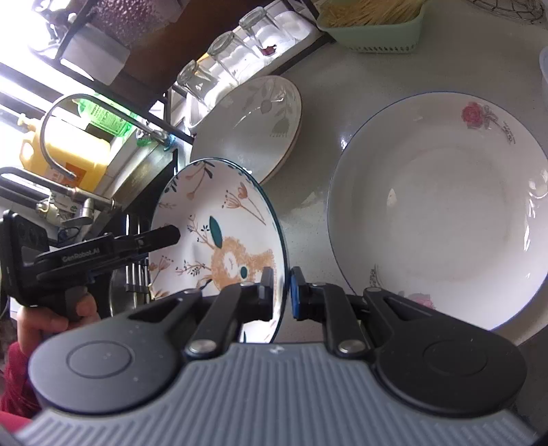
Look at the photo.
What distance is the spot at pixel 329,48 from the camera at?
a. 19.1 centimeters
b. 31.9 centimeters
b
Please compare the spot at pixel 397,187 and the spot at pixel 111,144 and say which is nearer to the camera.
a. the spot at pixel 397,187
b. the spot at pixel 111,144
a
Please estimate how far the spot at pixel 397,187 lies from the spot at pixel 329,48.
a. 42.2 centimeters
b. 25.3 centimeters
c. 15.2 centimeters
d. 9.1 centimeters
b
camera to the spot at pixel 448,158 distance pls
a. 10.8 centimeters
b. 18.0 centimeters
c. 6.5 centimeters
b
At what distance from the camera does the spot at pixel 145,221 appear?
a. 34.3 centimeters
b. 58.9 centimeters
b
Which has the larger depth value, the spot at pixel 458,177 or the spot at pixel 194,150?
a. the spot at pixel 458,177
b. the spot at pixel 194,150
b
